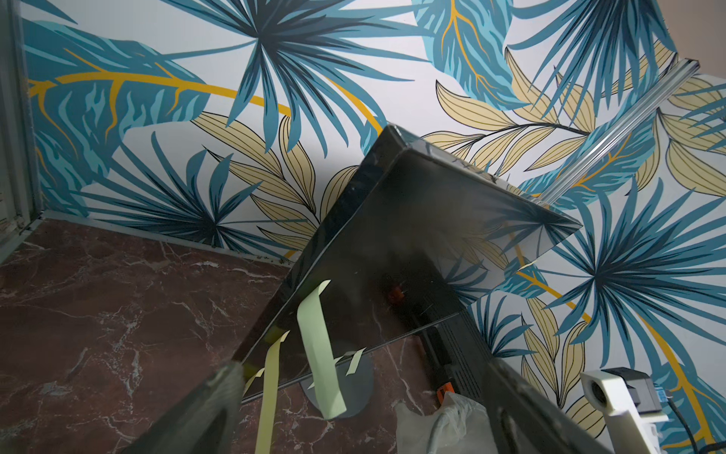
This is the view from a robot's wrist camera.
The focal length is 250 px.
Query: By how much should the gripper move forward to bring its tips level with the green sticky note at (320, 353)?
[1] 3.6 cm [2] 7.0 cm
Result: 1
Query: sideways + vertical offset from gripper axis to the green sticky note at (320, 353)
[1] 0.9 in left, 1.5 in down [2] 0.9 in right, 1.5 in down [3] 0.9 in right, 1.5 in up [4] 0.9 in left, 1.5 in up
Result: 1
